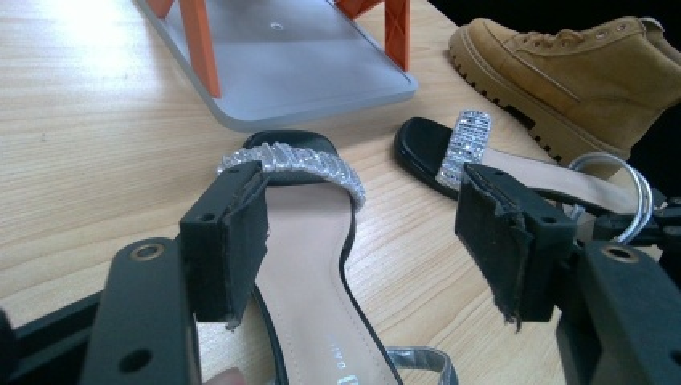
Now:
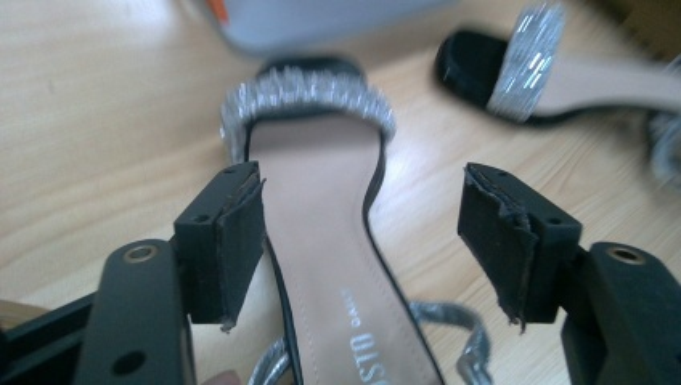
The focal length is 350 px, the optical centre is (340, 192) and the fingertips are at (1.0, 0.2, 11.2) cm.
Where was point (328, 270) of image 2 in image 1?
[313, 319]
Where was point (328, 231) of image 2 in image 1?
[311, 284]
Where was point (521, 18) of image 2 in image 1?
[462, 113]
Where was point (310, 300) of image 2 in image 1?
[299, 345]
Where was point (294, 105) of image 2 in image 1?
[285, 168]
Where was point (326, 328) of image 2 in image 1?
[315, 370]
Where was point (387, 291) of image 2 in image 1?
[367, 337]
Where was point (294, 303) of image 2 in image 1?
[285, 348]
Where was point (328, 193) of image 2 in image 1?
[308, 251]
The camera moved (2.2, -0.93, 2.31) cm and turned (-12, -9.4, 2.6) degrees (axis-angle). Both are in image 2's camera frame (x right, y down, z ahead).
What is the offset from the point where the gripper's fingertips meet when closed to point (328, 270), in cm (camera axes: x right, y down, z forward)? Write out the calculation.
In image 1: (313, 319)
Lens distortion: small
Without the rotation = (313, 319) rotated by (12, 9.4, -2.6) degrees = (375, 241)
Parallax in x = 375 - 328 = 47 px
Pixels from centre = 375 - 340 = 35 px
Depth = (focal length · move right - pixels from centre · move ahead) / parallax = (350 · 2.2 - 35 · 2.31) / 47 = (770 - 80.85) / 47 = 689.15 / 47 = 14.7 cm
Right of the camera = (x - centre x) · depth / focal length = (328 - 340) · 14.7 / 350 = -0.5 cm
Down from the camera = (y - centre y) · depth / focal length = (270 - 192) · 14.7 / 350 = 3.3 cm
From the fingertips = (right, down, depth) - fingertips = (-0.5, 3.3, 14.7) - (1.0, 0.2, 11.2) = (-1.5, 3.1, 3.5) cm
Would the fingertips close on that exact spot? no
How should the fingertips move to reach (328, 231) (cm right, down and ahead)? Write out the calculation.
In image 1: (311, 284)
Lens distortion: small
Without the rotation = (311, 284) rotated by (12, 9.4, -2.6) degrees = (371, 208)
Parallax in x = 371 - 328 = 43 px
Pixels from centre = 371 - 340 = 31 px
Depth = (focal length · move right - pixels from centre · move ahead) / parallax = (350 · 2.2 - 31 · 2.31) / 43 = (770 - 71.61) / 43 = 698.39 / 43 = 16.2 cm
Right of the camera = (x - centre x) · depth / focal length = (328 - 340) · 16.2 / 350 = -0.6 cm
Down from the camera = (y - centre y) · depth / focal length = (231 - 192) · 16.2 / 350 = 1.8 cm
From the fingertips = (right, down, depth) - fingertips = (-0.6, 1.8, 16.2) - (1.0, 0.2, 11.2) = (-1.6, 1.6, 5.0) cm
Would the fingertips close on that exact spot? no
